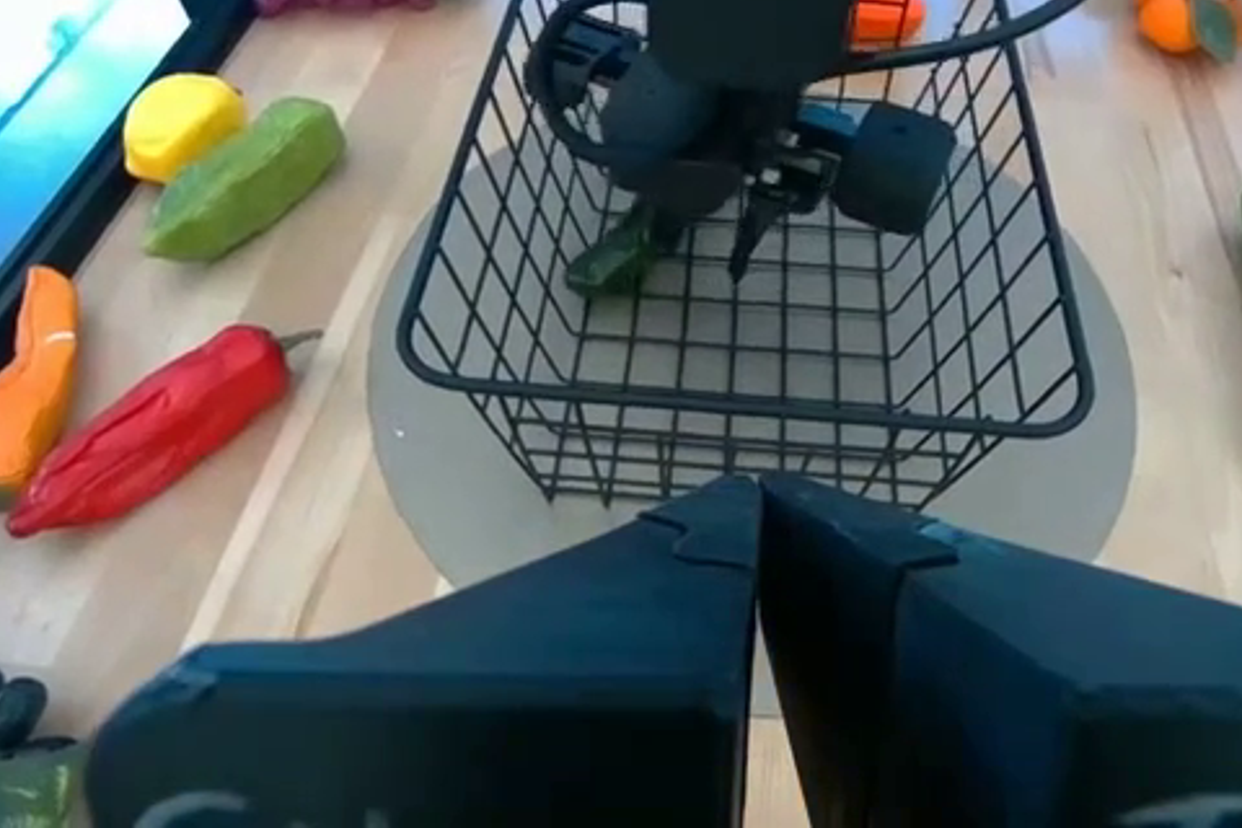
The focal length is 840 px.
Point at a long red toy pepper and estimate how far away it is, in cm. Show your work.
Location: (192, 404)
Opposite edges: (132, 389), (191, 467)
Span in the image = sqrt((191 - 132)**2 + (467 - 389)**2) = 98 px
Real span ~ 4.2 cm
Depth = focal length * real span / span in the image = 840 * 4.2 / 98 = 36.0 cm
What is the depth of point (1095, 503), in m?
0.372
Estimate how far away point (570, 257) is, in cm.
45.2
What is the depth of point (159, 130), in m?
0.455
